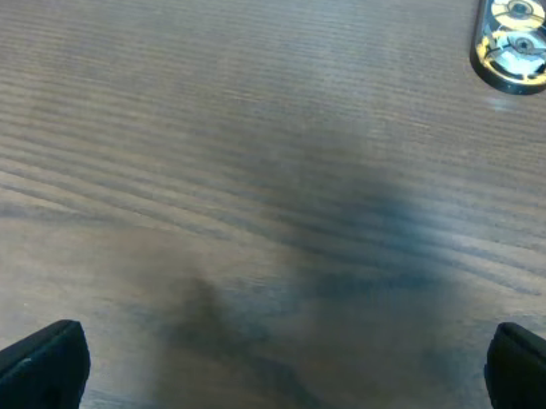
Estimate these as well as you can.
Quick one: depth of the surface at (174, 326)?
About 0.175 m
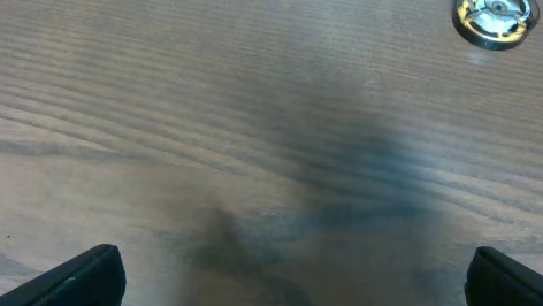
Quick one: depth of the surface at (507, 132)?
About 0.192 m
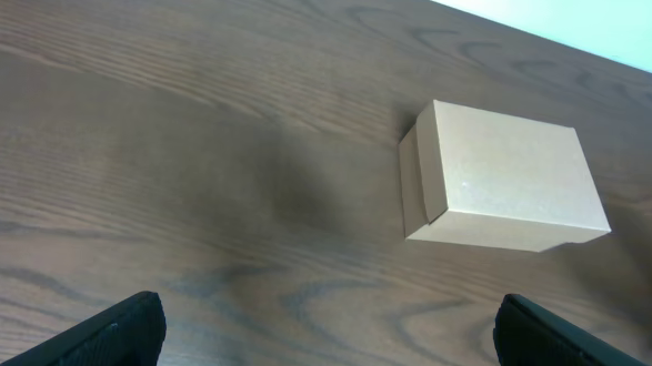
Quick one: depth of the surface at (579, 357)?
About 0.065 m
